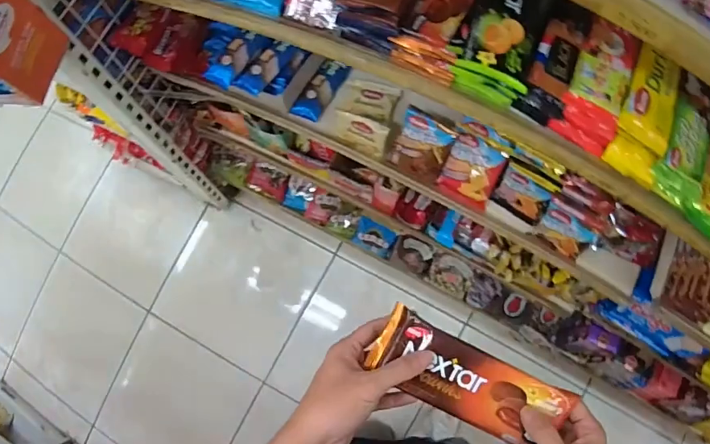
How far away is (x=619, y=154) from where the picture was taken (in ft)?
1.373

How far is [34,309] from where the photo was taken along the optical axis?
1.293 meters

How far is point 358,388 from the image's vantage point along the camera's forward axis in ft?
1.182

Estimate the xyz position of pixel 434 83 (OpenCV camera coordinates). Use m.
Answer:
(0.080, -0.143, 0.491)

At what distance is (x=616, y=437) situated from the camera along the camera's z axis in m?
1.136

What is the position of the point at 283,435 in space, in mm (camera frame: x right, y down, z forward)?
(-54, 159, 346)

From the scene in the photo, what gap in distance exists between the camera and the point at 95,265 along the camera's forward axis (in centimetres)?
133.2

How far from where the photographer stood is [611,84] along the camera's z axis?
40.4 cm

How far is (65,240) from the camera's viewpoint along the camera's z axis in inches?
53.39

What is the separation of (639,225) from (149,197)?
1283mm

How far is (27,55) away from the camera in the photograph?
465 millimetres

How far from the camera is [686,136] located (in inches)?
15.88

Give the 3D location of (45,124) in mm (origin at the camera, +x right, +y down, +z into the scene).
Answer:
(-1068, -380, 1477)
